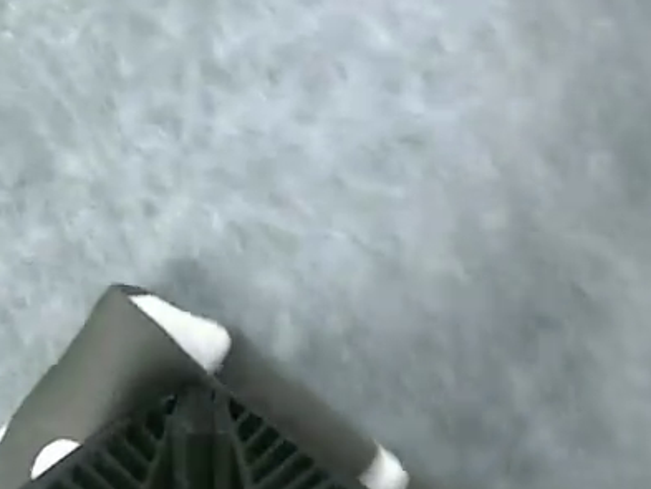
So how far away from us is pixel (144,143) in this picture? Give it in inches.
Close to 5.0in.
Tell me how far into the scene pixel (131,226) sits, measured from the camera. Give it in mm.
Its depth is about 126mm.
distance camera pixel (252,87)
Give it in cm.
The depth is 12.9cm.
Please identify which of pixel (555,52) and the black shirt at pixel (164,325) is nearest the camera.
Should be the black shirt at pixel (164,325).
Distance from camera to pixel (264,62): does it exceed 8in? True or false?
false
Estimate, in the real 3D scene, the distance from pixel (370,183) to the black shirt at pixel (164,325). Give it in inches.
Best guess: 1.7in.
